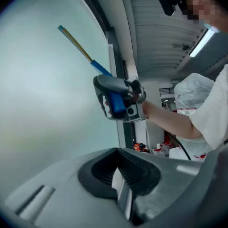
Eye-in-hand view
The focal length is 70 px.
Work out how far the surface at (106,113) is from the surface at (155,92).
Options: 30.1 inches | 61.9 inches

61.9 inches

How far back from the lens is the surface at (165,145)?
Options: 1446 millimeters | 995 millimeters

995 millimeters

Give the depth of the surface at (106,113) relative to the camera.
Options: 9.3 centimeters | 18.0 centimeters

18.0 centimeters

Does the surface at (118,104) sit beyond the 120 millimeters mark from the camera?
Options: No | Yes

Yes

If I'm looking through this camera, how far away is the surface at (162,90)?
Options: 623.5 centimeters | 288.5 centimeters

623.5 centimeters

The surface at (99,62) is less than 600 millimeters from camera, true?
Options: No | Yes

Yes

